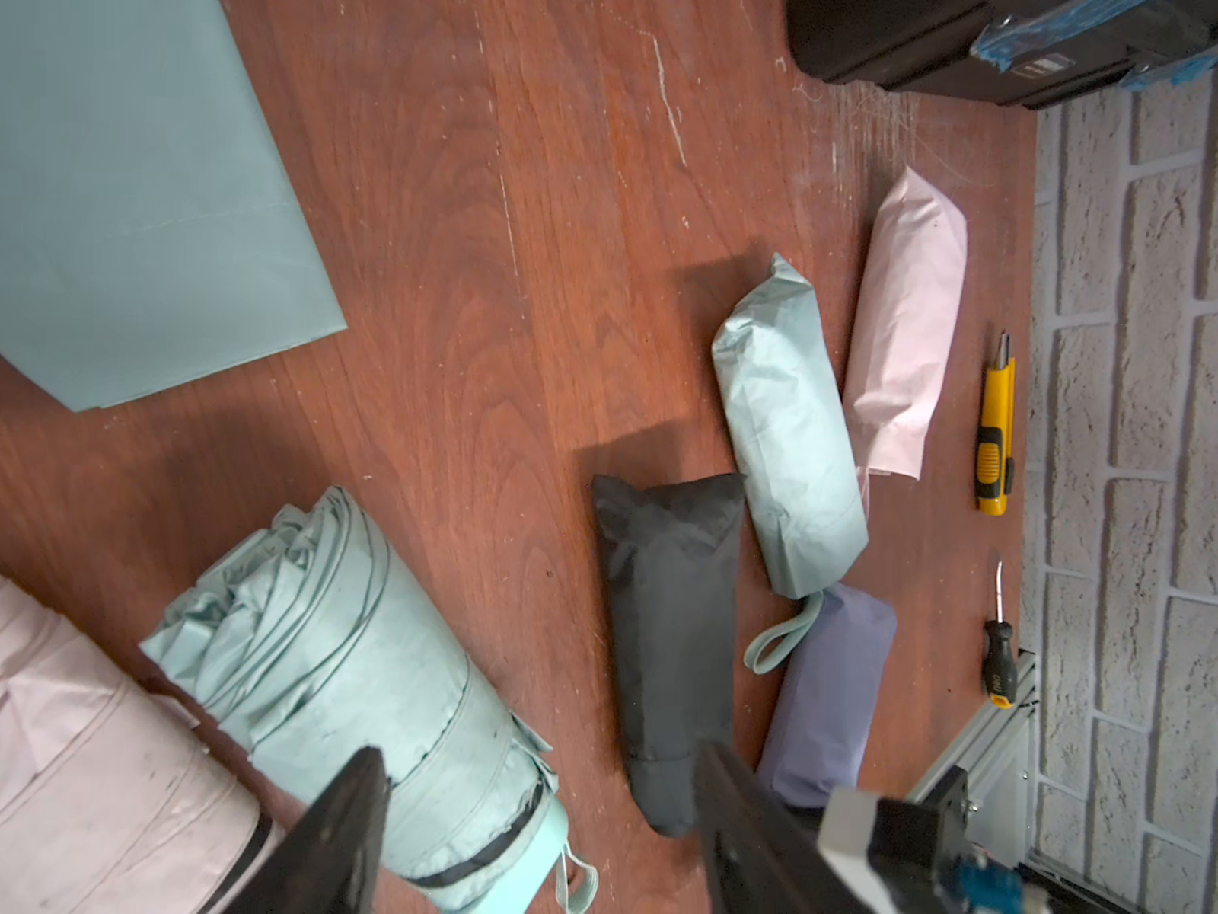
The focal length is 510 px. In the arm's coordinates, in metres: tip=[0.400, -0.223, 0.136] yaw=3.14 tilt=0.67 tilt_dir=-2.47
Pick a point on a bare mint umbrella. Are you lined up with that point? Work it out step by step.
Bare mint umbrella: at (365, 672)
Going straight down, the gripper lands at: (417, 627)
Gap right in the image ≈ -0.017 m
Gap up in the image ≈ -0.006 m
Image right, in the arm's axes = (cos(yaw), sin(yaw)) = (cos(3.14), sin(3.14)) = (-1.000, 0.002)
Image up, in the arm's axes = (-sin(yaw), cos(yaw)) = (-0.002, -1.000)
Move = gap right · image right + gap up · image up = -0.017 · (-1.000, 0.002) + (-0.006) · (-0.002, -1.000) = (0.017, 0.006) m
Goal = tip + move = (0.400, -0.223) + (0.017, 0.006) = (0.417, -0.217) m
Length of the move = √(0.017² + 0.006²) = 0.018 m
Lined up (within 0.02 m)? 0.018 < 0.02, so yes
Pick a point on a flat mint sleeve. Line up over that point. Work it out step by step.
Flat mint sleeve: at (79, 188)
Going straight down, the gripper lands at: (417, 627)
Gap right in the image ≈ -0.078 m
Gap up in the image ≈ 0.117 m
Image right, in the arm's axes = (cos(yaw), sin(yaw)) = (cos(3.14), sin(3.14)) = (-1.000, 0.002)
Image up, in the arm's axes = (-sin(yaw), cos(yaw)) = (-0.002, -1.000)
Move = gap right · image right + gap up · image up = -0.078 · (-1.000, 0.002) + 0.117 · (-0.002, -1.000) = (0.078, -0.117) m
Goal = tip + move = (0.400, -0.223) + (0.078, -0.117) = (0.478, -0.340) m
Length of the move = √(0.078² + (-0.117)²) = 0.141 m
Lined up before moving (within 0.02 m)? 0.141 ≥ 0.02, so no
